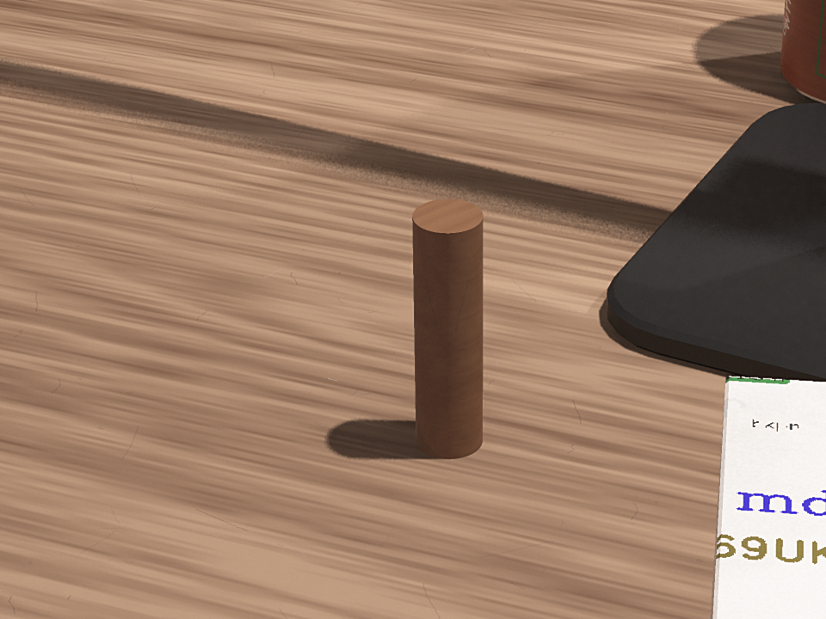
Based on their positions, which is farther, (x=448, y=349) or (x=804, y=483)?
(x=448, y=349)

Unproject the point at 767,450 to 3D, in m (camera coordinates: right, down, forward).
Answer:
(0.077, 0.031, 0.519)

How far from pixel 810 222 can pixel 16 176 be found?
0.27 m

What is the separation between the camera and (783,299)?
0.73 meters

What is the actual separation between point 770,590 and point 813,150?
36.0 cm

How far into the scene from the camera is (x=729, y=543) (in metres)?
0.49

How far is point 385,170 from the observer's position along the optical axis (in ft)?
2.71

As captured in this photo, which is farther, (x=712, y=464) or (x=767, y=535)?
(x=712, y=464)

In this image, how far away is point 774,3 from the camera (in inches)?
37.15

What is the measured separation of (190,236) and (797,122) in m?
0.21

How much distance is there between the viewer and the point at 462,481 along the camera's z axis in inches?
26.28

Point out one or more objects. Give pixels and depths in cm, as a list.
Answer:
- cylinder [448,327]: 65.4 cm

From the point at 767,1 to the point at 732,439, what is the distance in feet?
1.49

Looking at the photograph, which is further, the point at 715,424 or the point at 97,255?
the point at 97,255

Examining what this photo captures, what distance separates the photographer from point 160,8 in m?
0.95

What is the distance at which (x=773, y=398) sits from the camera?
537 millimetres

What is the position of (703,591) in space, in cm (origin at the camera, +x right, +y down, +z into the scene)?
(7.6, 7.3, 62.4)

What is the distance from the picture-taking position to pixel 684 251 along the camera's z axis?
2.481ft
